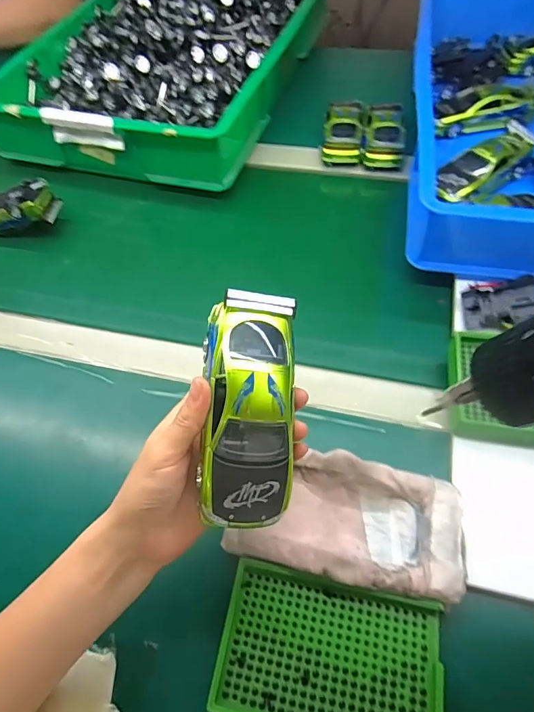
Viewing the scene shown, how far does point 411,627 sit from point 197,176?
1.693 feet

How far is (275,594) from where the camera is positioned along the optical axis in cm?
29.1

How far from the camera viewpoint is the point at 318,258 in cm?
64.7

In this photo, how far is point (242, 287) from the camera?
67.4 centimetres

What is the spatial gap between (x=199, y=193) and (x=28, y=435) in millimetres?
382

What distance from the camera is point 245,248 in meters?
0.646

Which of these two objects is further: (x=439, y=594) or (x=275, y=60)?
(x=275, y=60)

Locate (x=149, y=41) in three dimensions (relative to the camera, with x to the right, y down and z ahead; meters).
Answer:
(-0.190, -0.500, 0.716)

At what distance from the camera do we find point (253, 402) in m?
0.228

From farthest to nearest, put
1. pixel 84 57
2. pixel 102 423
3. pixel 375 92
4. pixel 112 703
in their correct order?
pixel 375 92, pixel 84 57, pixel 102 423, pixel 112 703

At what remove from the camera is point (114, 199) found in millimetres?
579

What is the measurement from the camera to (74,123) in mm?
533

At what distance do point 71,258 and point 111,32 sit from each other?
0.406m

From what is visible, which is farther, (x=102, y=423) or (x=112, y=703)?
(x=102, y=423)

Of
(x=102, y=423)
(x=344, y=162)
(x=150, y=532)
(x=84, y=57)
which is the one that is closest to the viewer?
(x=150, y=532)

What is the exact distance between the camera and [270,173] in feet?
1.976

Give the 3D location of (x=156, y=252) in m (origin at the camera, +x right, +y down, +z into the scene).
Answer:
(-0.162, -0.148, 0.628)

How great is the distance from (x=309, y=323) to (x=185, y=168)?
28.1 cm

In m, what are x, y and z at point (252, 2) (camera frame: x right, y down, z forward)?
(-0.024, -0.529, 0.684)

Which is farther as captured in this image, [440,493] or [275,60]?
[275,60]

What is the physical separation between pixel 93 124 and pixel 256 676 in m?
0.583

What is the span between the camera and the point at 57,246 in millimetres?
567

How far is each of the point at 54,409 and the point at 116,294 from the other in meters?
0.283
